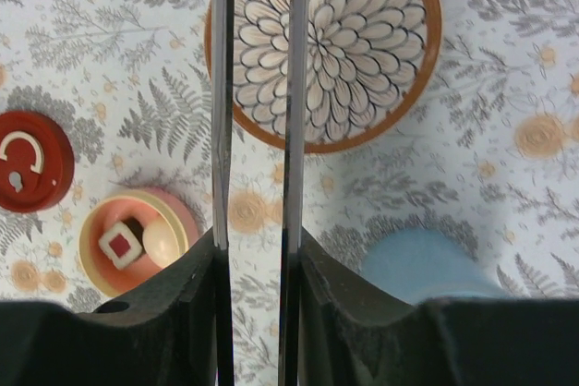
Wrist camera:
Compared with the jaws, is the patterned dish near [374, 27] on the left or the right? right
Say whether the arm needs to shift left or right to align with the white egg near [159, 241]. left
You're trying to reach the red lid near [23, 147]. Move left or right? left
How far does the TCP still need to travel forward to reach the level of the white egg near [159, 241]? Report lengths in cm. 12.5cm
